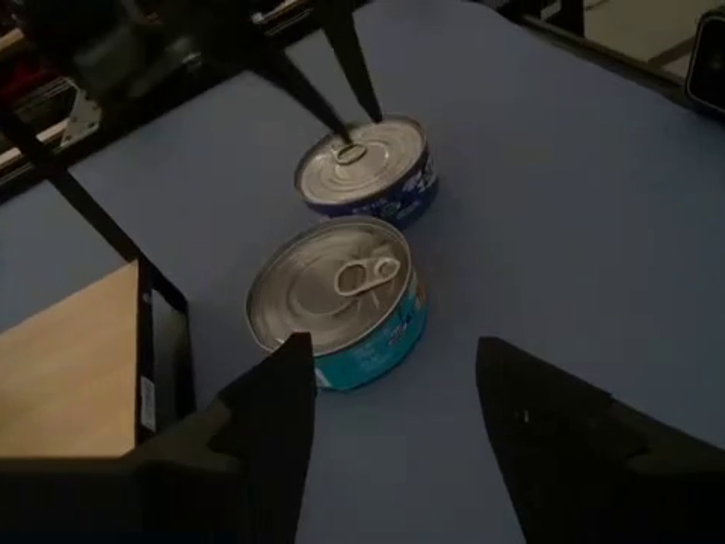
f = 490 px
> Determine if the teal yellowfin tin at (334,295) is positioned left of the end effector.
Yes
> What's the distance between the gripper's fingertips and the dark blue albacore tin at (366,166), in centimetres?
20.1 cm
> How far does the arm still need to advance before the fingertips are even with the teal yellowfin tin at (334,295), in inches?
4.8 in
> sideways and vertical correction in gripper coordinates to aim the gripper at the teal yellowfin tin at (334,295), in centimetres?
Left by 2.3 cm, then down by 3.3 cm
